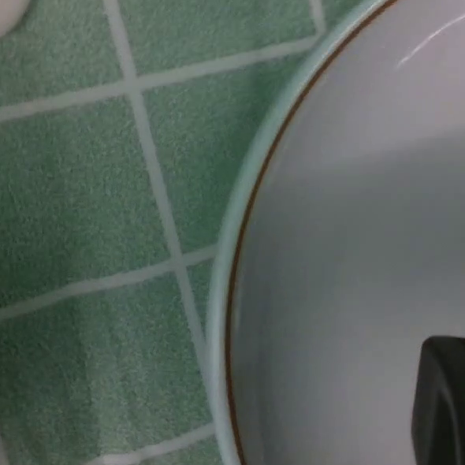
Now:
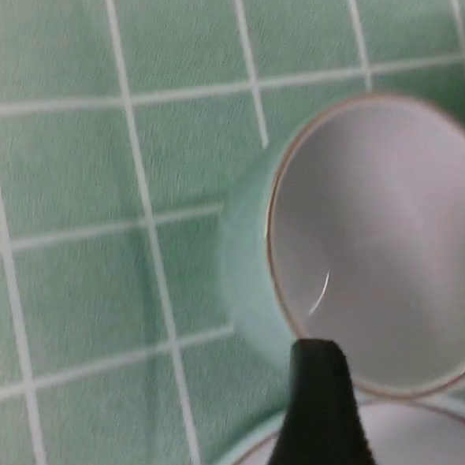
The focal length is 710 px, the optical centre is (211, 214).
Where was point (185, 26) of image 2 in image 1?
out of view
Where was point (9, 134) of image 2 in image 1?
out of view
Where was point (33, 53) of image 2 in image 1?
out of view
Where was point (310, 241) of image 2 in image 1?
out of view
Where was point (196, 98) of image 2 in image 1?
out of view
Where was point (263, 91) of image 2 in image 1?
out of view
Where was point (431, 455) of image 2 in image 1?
out of view
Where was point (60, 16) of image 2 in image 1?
out of view
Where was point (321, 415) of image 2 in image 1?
on the gripper
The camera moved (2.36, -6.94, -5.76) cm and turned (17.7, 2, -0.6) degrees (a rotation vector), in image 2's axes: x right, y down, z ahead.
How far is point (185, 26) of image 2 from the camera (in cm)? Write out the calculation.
Same point in image 1: out of view, so can't triangulate
Depth by eye ≈ 24.3 cm
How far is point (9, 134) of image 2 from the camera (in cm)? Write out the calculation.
Same point in image 1: out of view, so can't triangulate
Depth by eye ≈ 21.3 cm
